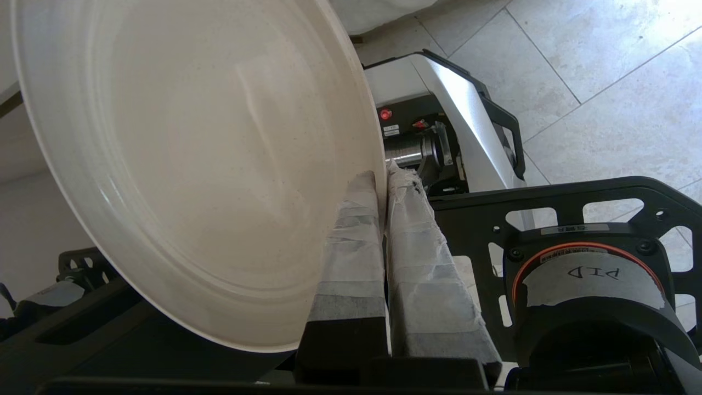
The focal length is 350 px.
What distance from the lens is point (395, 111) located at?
35.38 inches

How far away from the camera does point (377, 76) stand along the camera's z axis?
0.869 meters

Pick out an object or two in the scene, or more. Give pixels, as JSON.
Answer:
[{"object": "small round cream matte plate", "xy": [180, 159]}]
